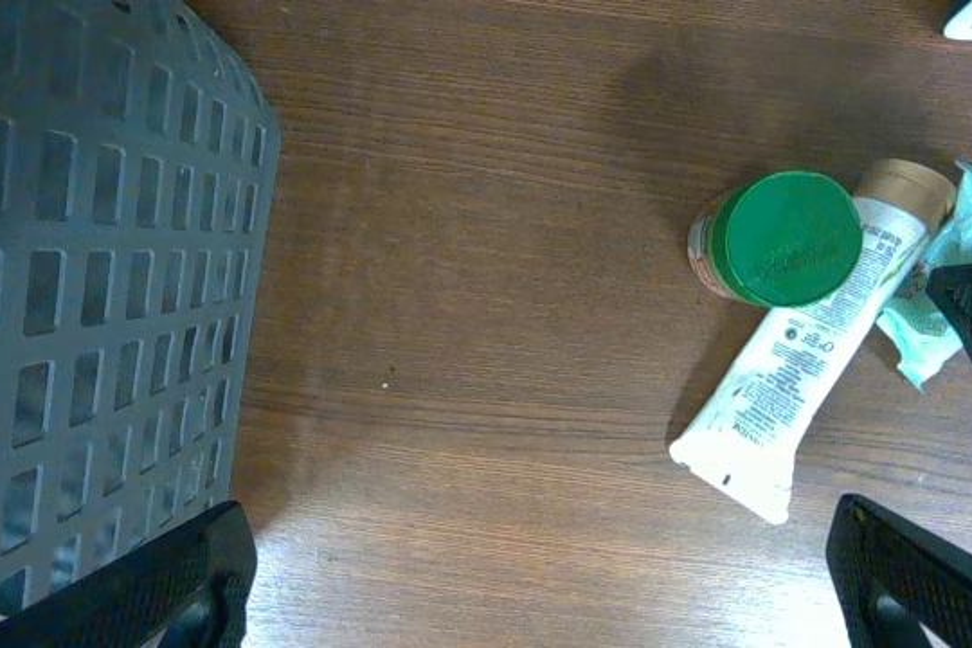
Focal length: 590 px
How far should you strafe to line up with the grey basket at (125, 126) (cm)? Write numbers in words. fifteen centimetres to the left
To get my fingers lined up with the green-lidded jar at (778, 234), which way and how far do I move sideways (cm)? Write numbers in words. eleven centimetres to the right
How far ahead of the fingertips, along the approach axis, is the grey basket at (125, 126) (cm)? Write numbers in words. fourteen centimetres
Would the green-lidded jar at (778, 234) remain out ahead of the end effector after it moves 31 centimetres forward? no
